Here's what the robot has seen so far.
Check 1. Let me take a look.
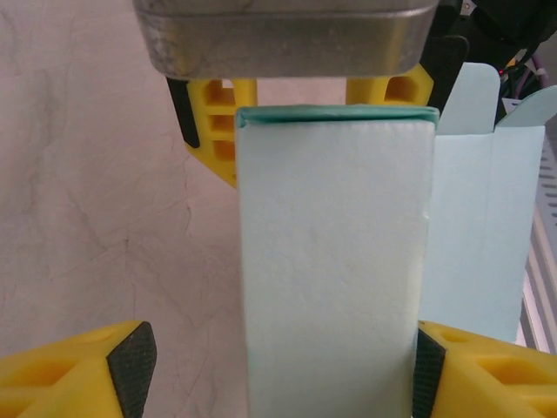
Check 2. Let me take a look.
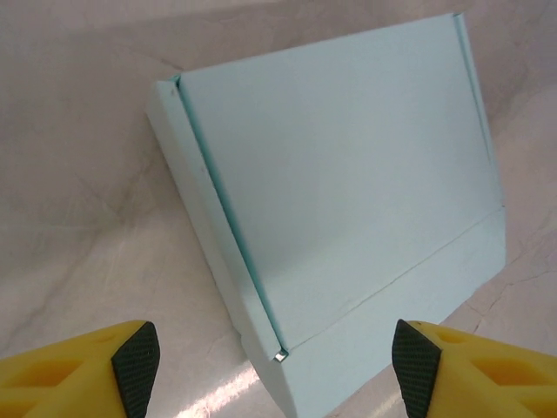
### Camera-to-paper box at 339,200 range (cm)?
13.1

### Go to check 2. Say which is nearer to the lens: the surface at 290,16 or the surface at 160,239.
surface at 160,239

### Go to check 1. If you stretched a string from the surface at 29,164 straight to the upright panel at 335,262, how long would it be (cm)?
30.9

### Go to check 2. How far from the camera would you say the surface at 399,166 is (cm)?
14.5

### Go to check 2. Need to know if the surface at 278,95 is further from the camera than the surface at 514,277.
no

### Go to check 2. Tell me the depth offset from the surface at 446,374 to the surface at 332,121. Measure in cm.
6.3

